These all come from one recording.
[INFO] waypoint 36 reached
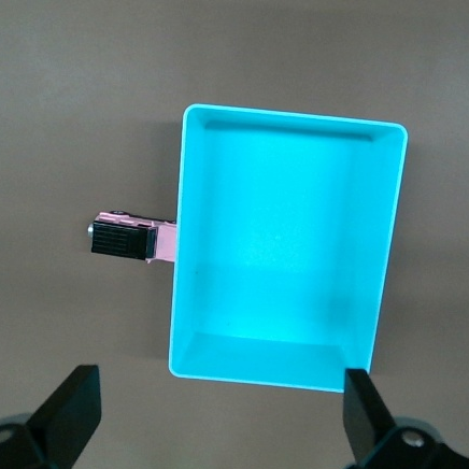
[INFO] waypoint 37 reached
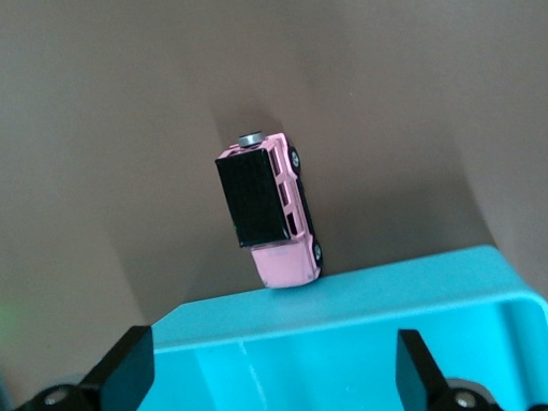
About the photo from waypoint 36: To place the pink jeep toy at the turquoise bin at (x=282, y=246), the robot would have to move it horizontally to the right in the image.
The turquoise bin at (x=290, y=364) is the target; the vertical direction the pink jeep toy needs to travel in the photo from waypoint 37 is down.
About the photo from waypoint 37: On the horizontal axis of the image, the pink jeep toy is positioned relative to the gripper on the left.
